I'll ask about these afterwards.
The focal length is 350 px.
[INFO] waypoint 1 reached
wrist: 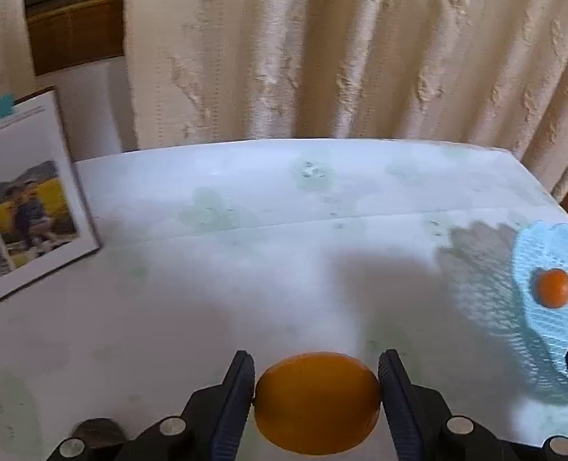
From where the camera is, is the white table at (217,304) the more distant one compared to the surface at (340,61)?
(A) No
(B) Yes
A
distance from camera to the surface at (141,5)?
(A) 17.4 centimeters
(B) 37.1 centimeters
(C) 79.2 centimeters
B
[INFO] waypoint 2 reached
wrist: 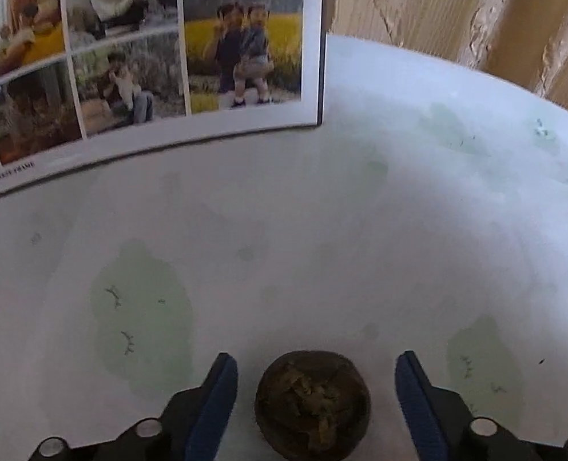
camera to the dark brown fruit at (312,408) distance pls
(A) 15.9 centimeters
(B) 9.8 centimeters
B
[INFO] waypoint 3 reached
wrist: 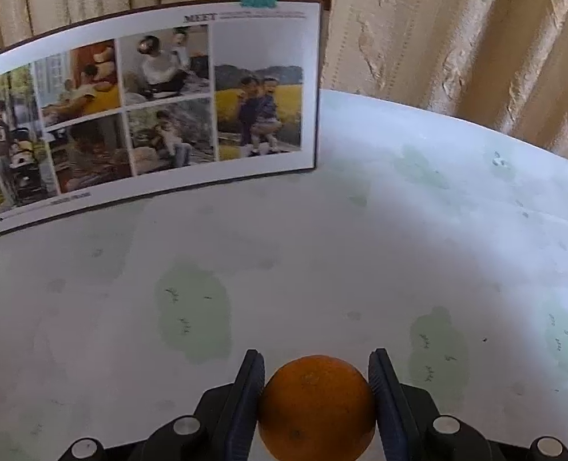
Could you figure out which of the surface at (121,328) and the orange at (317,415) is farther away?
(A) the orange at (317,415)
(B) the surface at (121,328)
B
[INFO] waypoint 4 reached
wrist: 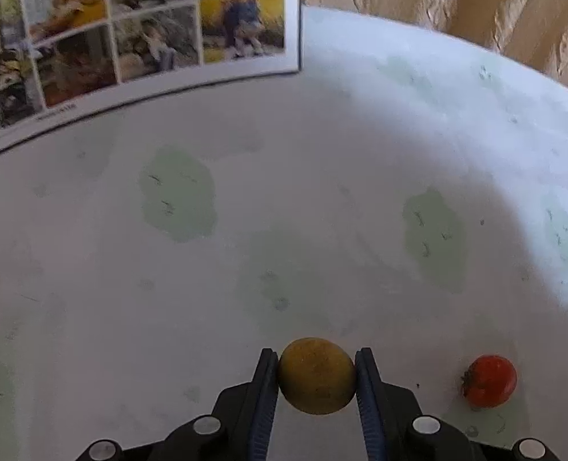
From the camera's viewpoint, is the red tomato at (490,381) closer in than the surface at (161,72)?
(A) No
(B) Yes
B
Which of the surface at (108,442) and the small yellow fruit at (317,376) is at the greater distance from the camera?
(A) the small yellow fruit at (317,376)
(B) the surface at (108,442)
A
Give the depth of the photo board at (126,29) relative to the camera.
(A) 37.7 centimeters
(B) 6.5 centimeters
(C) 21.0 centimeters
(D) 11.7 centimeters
C
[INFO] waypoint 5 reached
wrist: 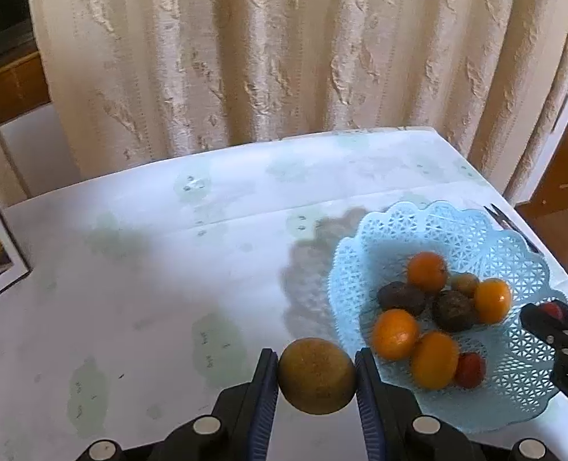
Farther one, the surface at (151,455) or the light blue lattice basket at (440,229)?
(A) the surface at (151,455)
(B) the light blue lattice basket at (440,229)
B
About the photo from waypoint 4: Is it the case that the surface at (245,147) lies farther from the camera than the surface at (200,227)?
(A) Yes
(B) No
A
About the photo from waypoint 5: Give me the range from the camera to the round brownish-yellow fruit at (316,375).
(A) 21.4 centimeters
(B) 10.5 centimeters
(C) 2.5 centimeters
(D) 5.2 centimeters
B
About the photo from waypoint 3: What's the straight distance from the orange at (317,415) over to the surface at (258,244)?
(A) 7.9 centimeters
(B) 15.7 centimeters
B
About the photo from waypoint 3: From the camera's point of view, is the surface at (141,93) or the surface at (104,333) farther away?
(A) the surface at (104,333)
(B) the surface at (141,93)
B
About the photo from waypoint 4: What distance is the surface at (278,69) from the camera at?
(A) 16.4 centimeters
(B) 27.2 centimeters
B
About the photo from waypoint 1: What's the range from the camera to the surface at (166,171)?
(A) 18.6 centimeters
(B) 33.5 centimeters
B
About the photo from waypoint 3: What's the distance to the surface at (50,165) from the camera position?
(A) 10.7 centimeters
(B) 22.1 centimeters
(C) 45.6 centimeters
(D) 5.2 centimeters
B
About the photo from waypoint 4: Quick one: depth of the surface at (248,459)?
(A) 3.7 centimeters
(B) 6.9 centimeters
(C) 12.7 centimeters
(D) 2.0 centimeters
B
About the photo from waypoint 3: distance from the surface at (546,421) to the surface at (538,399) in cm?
1.8 centimeters.
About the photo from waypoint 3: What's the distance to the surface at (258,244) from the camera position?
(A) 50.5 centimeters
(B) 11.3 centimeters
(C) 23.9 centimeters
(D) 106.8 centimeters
C
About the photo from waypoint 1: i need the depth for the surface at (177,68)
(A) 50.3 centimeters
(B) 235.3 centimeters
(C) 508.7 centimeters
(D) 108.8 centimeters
A
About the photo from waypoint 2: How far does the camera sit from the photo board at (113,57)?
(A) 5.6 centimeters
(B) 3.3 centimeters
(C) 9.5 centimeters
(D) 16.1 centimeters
D
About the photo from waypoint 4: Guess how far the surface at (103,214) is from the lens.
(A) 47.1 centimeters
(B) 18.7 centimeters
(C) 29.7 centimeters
B
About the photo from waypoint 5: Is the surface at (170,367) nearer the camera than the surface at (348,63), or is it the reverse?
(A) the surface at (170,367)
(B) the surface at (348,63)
A
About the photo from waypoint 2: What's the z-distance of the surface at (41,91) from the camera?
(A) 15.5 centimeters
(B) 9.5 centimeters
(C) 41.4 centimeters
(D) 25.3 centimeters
A
